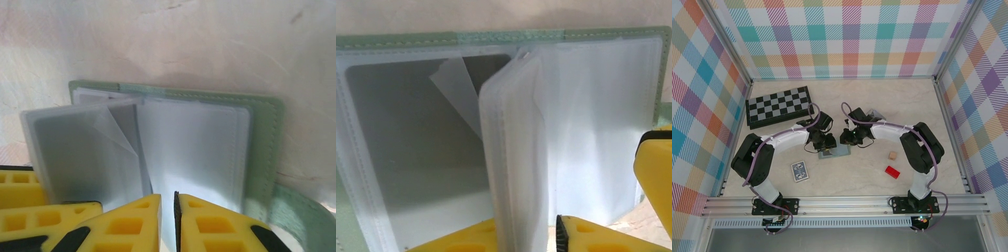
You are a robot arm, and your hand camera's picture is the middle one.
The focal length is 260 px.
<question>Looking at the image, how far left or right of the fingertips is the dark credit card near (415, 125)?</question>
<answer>4.8 cm to the left</answer>
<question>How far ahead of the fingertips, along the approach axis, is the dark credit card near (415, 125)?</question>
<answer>2.3 cm</answer>
